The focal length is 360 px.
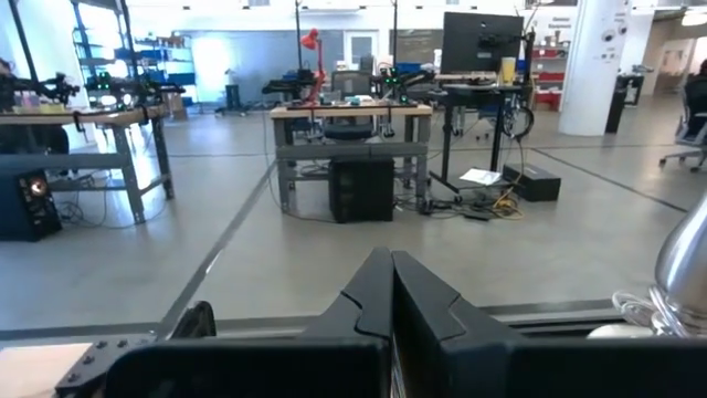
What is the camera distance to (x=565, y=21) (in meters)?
5.052

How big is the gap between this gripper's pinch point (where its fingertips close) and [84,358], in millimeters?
372

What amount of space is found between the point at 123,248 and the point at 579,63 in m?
5.511

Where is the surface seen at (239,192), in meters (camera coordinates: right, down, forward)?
(-1.116, -0.091, 3.398)

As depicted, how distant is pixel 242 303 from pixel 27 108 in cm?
216.0

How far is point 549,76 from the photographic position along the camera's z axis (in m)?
5.339

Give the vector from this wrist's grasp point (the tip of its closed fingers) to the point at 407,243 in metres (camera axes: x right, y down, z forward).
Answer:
(0.327, 0.257, 2.292)

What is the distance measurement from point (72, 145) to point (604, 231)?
408.3 cm

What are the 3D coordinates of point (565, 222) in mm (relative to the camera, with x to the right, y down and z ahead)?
(1562, 152, 2667)

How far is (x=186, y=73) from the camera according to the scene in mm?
4844

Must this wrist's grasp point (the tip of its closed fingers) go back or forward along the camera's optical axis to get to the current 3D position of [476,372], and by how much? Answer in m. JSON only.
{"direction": "back", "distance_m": 0.062}

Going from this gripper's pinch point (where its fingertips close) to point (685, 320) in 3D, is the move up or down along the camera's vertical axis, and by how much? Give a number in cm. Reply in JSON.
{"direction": "down", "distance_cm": 7.0}

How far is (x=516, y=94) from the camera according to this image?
2982mm

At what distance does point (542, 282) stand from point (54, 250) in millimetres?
3073

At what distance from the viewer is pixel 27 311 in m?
1.760

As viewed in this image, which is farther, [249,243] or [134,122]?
[134,122]

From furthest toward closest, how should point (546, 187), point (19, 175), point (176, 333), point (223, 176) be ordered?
point (223, 176) > point (546, 187) > point (19, 175) > point (176, 333)

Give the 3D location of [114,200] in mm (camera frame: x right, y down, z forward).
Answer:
(-2079, -15, 3044)

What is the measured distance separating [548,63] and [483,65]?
3252 mm

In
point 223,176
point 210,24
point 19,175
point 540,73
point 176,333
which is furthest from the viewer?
point 540,73

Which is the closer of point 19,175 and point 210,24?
point 19,175

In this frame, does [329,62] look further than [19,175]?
Yes

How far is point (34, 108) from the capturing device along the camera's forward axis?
8.044ft

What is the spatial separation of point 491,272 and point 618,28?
170.95 inches

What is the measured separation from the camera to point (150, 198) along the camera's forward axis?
10.756ft

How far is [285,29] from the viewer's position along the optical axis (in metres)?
4.884

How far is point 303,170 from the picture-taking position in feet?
10.173
